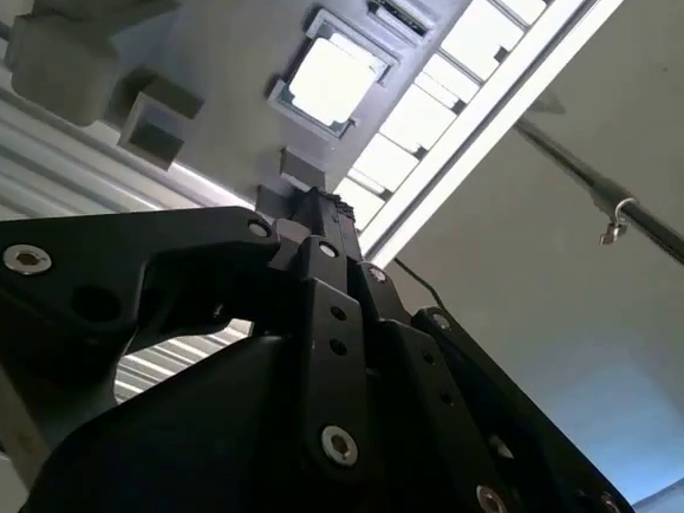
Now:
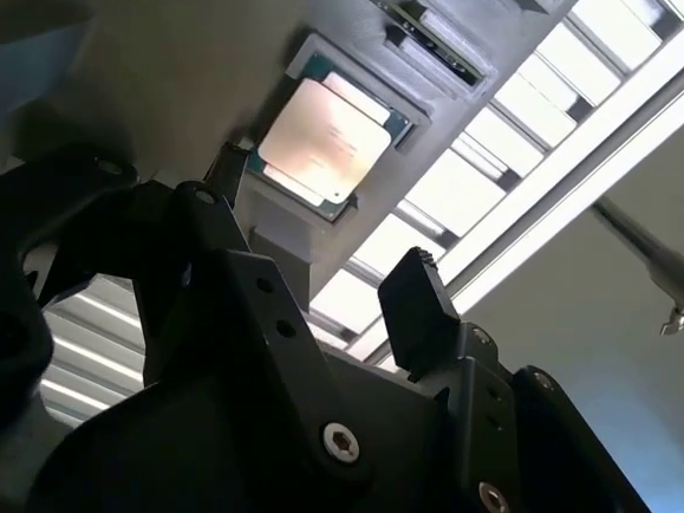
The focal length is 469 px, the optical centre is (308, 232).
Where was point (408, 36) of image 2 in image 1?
[380, 7]
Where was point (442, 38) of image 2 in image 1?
[401, 7]
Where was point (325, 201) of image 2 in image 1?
[334, 122]
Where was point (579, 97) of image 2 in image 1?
[499, 47]
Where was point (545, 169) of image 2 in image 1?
[481, 97]
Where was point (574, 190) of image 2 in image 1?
[503, 111]
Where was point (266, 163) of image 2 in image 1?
[294, 96]
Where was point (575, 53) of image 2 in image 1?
[492, 15]
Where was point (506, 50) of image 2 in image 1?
[443, 13]
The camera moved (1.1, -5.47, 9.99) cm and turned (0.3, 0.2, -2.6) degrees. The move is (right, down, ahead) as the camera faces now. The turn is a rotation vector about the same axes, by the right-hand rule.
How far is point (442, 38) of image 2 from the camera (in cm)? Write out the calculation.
Same point in image 1: (401, 7)
Lens distortion: small
With the camera's turn undone = (401, 7) rotated by (-0.3, -0.2, 2.6) degrees = (409, 15)
Shift in x = 409 - 442 = -33 px
Pixels from centre = 409 - 308 = 101 px
Depth = (focal length * move right - pixels from centre * move ahead) / shift = (469 * 1.1 - 101 * 9.99) / (-33) = (515.9 - 1008.99) / (-33) = -493.09 / (-33) = 14.9 cm
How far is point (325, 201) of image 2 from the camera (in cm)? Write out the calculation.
Same point in image 1: (334, 122)
Lens distortion: small
With the camera's turn undone = (334, 122) rotated by (-0.3, -0.2, 2.6) degrees = (337, 126)
Shift in y = 126 - 201 = -75 px
Pixels from centre = 126 - 232 = -106 px
Depth = (focal length * move down - pixels from centre * move ahead) / shift = (469 * (-5.47) - (-106) * 9.99) / (-75) = (-2565.43 - (-1058.94)) / (-75) = -1506.49 / (-75) = 20.1 cm
